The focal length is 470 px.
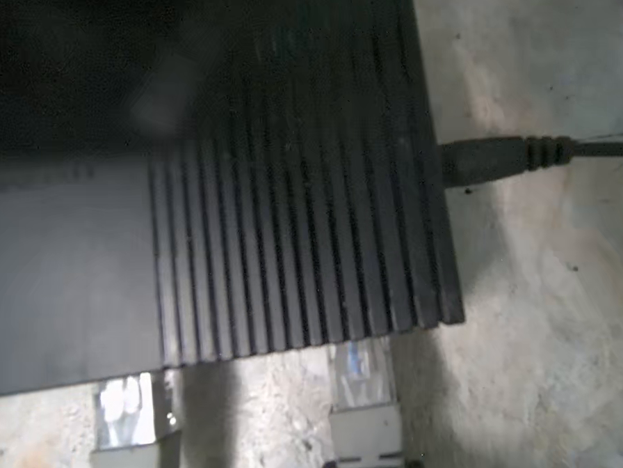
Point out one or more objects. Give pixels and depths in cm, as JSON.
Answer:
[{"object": "power lead", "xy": [500, 155], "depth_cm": 9.0}, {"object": "plug", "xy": [363, 384], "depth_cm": 8.5}, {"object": "switch", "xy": [47, 276], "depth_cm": 9.1}]

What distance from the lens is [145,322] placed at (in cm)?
8.5

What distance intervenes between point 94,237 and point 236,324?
3.0cm

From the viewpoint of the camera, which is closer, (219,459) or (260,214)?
(260,214)

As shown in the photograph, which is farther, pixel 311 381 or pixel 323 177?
pixel 311 381

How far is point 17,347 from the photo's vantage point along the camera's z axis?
0.296ft

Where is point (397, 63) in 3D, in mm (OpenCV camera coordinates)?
(16, -29, 84)

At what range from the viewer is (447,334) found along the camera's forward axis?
10.2 centimetres

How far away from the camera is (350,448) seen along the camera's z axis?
3.32 inches

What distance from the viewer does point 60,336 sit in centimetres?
8.9

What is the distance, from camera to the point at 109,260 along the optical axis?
0.09m

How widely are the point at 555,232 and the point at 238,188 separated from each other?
0.07 meters

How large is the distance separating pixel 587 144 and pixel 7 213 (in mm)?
118

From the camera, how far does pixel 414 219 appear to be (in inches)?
3.07

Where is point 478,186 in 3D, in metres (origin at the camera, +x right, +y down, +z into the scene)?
(0.038, -0.010, 0.102)

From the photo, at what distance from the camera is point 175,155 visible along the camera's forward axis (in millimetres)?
89

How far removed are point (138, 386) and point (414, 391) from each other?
5.5cm
